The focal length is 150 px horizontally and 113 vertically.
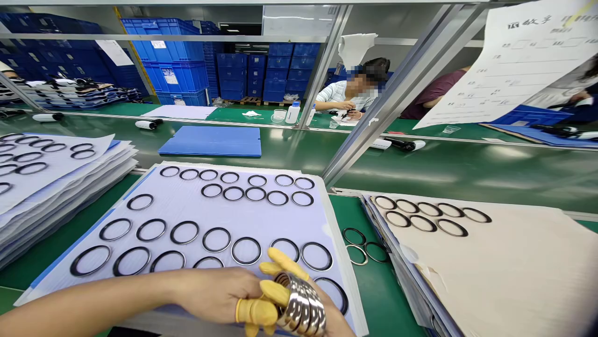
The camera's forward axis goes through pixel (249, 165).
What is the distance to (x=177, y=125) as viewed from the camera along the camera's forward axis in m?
1.047

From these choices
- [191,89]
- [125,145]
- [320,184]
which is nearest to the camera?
[320,184]

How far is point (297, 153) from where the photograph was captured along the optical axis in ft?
3.869

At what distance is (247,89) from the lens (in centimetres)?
404.3

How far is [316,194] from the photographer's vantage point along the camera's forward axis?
1.280 ft

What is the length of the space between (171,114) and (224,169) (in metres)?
1.081

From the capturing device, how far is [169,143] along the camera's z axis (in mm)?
776

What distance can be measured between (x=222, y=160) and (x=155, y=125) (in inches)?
33.45

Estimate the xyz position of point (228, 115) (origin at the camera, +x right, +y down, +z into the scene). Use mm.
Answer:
(-174, -537, 1201)

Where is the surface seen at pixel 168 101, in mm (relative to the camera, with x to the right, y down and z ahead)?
(-834, -859, 1502)

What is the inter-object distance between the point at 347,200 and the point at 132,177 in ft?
2.647

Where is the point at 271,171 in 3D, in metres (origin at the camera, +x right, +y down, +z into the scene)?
(0.067, 0.024, 0.459)

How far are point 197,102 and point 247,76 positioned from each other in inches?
130.53

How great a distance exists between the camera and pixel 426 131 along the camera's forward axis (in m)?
1.126

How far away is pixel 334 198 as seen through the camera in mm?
503

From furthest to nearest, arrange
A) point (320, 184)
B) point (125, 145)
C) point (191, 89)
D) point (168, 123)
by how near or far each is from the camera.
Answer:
point (191, 89)
point (168, 123)
point (125, 145)
point (320, 184)

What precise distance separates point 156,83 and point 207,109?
590 mm

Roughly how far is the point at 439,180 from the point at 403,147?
301 mm

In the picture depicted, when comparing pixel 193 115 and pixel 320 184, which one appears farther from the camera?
pixel 193 115

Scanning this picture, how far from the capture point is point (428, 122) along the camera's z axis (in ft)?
0.754

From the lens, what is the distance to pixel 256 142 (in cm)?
78.6

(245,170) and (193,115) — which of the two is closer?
(245,170)

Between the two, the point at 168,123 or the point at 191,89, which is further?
the point at 191,89
